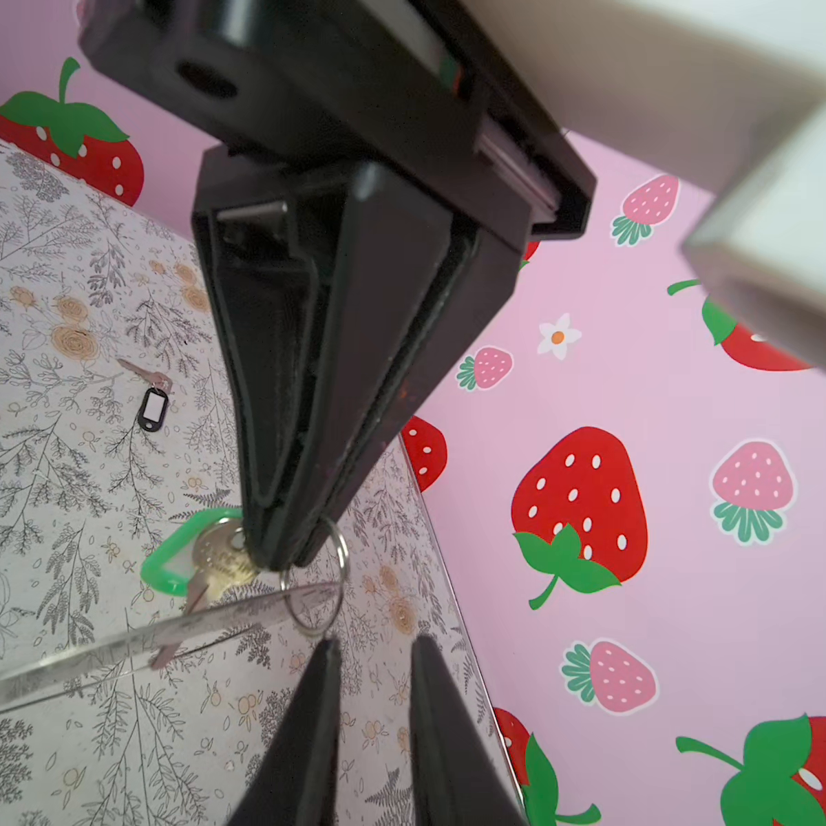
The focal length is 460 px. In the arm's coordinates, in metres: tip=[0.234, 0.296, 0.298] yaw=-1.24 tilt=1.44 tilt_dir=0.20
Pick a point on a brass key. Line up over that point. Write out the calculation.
Brass key: pixel (223, 558)
Going straight down, the gripper lands: below the picture
Offset right in the picture ≈ -0.025 m
Offset up in the picture ≈ 0.026 m
Picture right, in the arm's axes = (cos(yaw), sin(yaw)) = (cos(-1.24), sin(-1.24)) = (0.325, -0.946)
Picture up, in the arm's axes = (-sin(yaw), cos(yaw)) = (0.946, 0.325)
Move = offset right × picture right + offset up × picture up = -0.025 × (0.325, -0.946) + 0.026 × (0.946, 0.325) = (0.016, 0.032) m
Target = tip + move = (0.234, 0.296) + (0.016, 0.032) = (0.250, 0.328) m
Distance to move = √(0.016² + 0.032²) = 0.036 m
Already lined up (within 0.02 m)? 0.036 ≥ 0.02, so no
